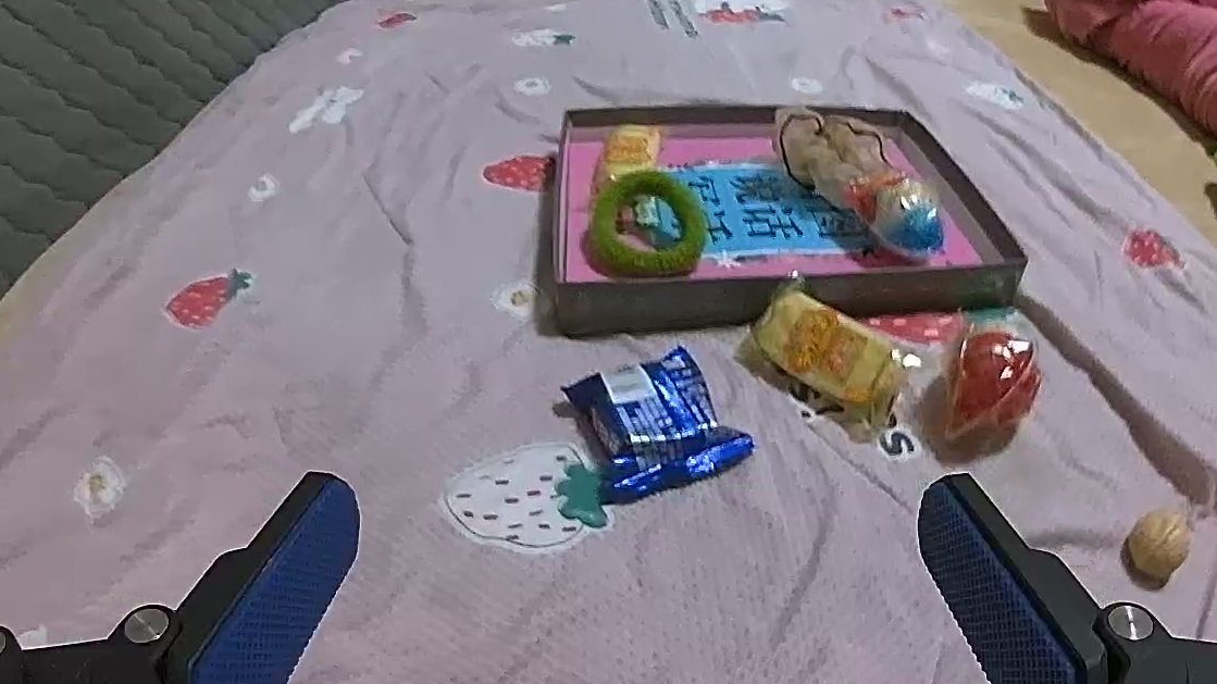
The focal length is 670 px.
(1) Let me know whether the small yellow packet at x=845, y=361 exceeds 7 cm in width. (Y/N)
Solution: N
(2) Can you see whether the tray at x=978, y=272 or the small yellow packet at x=845, y=361 is farther from the camera? Use a full sentence.
Solution: Given the tray at x=978, y=272 and the small yellow packet at x=845, y=361, the farther one from the lens is the tray.
(3) Find the real distance, not the image one, between the small yellow packet at x=845, y=361 and the tray at x=978, y=272. I need it in centimeters. Use a full sentence.
Solution: The distance separating the small yellow packet at x=845, y=361 and the tray at x=978, y=272 is roughly 13.4 cm.
